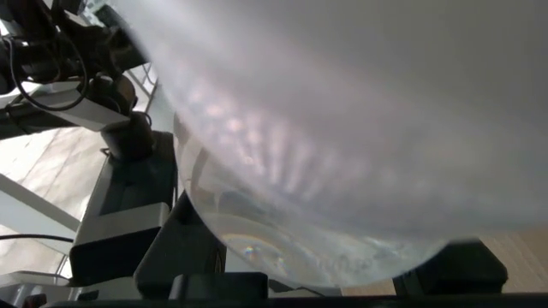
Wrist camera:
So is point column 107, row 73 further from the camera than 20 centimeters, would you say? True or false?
true

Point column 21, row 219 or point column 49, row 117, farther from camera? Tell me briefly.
Farther: point column 21, row 219

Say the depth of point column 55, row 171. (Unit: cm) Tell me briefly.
Close to 189.5 centimeters.

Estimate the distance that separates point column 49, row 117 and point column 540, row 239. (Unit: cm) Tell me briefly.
Estimated: 68.0 centimeters.

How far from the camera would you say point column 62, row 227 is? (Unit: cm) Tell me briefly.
About 140.5 centimeters from the camera.

